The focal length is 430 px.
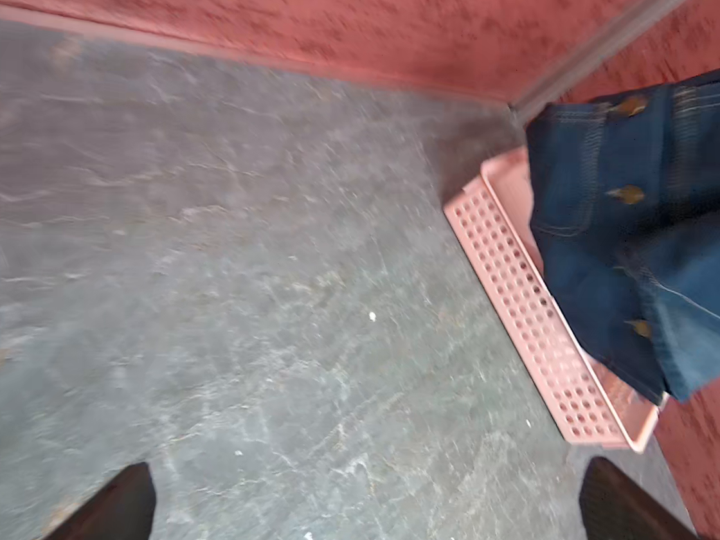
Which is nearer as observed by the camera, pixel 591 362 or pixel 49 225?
pixel 49 225

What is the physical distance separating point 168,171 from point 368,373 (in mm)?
246

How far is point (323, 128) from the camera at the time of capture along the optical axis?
0.491m

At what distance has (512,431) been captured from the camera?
1.637ft

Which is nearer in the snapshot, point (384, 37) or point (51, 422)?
point (51, 422)

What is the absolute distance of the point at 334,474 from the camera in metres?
0.369

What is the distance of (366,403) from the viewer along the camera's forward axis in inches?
16.01

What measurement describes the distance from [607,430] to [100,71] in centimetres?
60.9

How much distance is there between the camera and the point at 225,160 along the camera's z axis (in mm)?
406

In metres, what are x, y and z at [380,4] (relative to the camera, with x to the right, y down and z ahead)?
(0.024, -0.285, 0.474)

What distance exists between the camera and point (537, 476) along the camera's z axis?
498 mm

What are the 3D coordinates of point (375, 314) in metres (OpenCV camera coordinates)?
(0.017, 0.040, 0.445)

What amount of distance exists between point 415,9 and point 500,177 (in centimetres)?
21.7

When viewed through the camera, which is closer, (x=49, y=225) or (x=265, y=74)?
(x=49, y=225)

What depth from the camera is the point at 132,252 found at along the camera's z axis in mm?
336

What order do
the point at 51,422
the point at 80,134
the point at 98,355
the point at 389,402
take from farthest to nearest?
the point at 389,402 → the point at 80,134 → the point at 98,355 → the point at 51,422

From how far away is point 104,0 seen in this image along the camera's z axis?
38.0cm

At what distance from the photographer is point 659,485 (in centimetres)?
62.4

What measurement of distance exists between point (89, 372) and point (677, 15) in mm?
841

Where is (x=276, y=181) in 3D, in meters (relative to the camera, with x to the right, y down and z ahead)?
(-0.083, -0.084, 0.431)

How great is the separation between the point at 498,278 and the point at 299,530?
1.084ft

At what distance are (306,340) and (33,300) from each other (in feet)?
0.657

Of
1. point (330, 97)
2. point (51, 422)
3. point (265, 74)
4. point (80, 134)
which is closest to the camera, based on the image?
point (51, 422)
